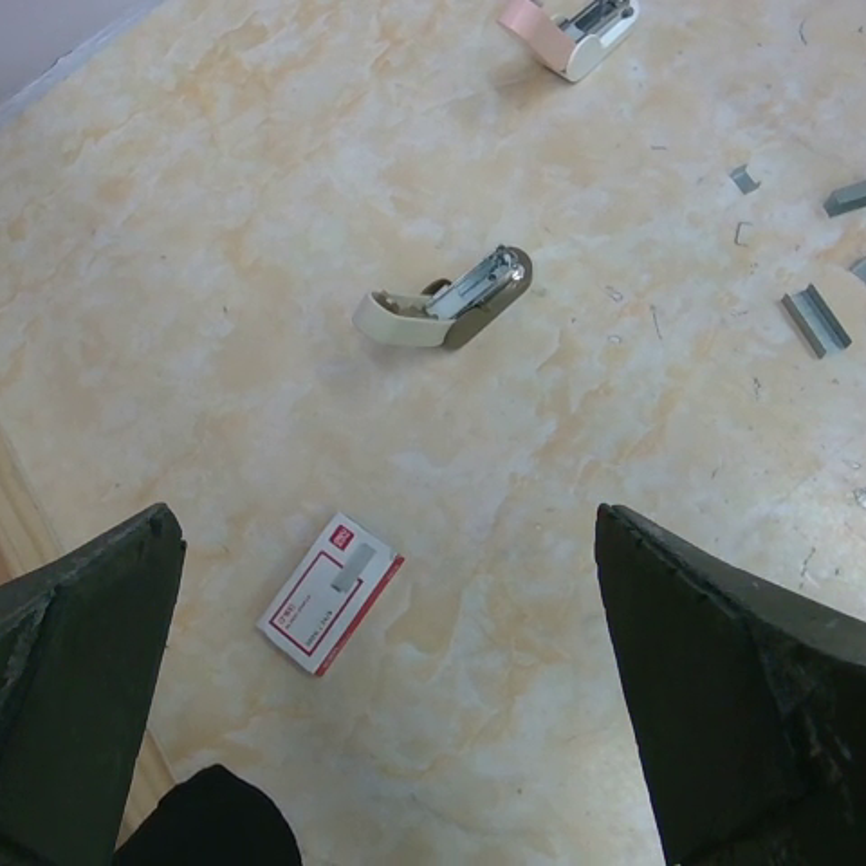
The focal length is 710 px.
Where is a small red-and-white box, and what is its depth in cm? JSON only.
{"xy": [322, 605], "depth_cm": 33.2}
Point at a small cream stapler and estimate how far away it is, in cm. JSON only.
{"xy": [450, 311], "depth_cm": 35.4}
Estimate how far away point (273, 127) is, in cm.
44.3
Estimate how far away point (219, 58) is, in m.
0.47
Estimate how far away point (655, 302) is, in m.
0.35
